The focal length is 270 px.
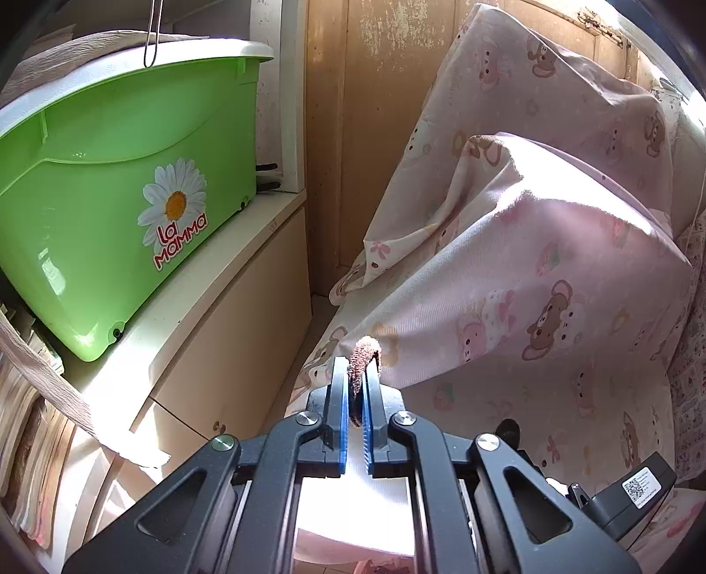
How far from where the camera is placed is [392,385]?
8.19 inches

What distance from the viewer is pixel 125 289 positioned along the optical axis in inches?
8.50

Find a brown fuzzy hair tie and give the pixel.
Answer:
(362, 353)

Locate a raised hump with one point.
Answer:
(551, 243)

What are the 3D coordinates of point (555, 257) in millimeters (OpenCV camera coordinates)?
(160, -29, 167)

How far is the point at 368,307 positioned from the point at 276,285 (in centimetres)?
26.2

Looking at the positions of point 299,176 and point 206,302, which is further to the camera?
point 299,176

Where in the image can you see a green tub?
[110,176]

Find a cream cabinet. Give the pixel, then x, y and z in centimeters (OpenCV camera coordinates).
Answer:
(220,287), at (-16.4, -0.9, 31.2)

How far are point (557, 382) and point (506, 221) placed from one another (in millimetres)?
218

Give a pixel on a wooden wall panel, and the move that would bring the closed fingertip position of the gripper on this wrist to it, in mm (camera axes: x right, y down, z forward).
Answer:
(349, 110), offset (-4, -440, 368)

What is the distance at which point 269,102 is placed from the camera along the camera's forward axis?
383mm

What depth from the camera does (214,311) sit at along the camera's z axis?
316 mm

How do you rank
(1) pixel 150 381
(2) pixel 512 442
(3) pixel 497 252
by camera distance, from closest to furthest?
(3) pixel 497 252, (2) pixel 512 442, (1) pixel 150 381

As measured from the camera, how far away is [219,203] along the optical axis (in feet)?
1.116

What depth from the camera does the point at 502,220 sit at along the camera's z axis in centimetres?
15.4

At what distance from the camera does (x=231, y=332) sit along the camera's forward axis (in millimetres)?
365

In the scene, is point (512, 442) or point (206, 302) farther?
point (206, 302)

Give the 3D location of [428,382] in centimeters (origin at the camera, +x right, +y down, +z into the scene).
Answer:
(7.3, 8.3, 24.1)

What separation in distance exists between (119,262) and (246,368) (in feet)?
0.924

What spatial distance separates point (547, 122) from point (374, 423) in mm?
401

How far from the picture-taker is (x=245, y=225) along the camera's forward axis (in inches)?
15.08
